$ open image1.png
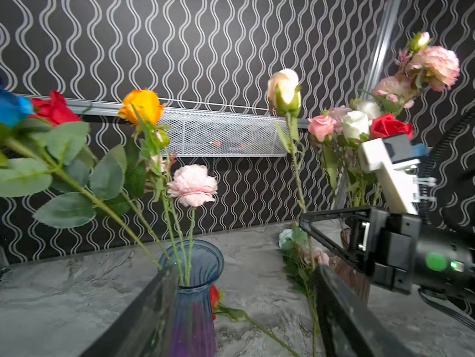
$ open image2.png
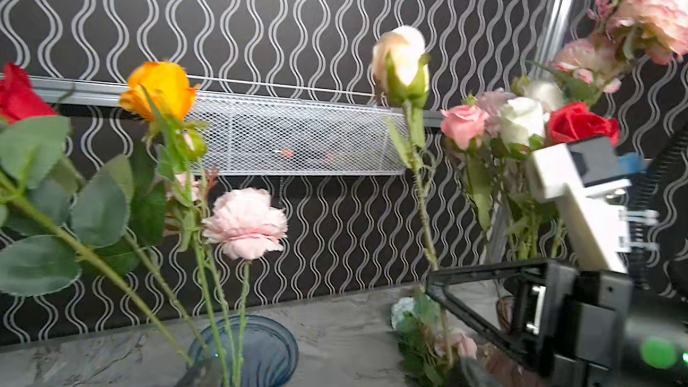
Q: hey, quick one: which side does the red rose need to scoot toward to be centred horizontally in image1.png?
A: Left.
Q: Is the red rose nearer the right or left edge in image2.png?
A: Right.
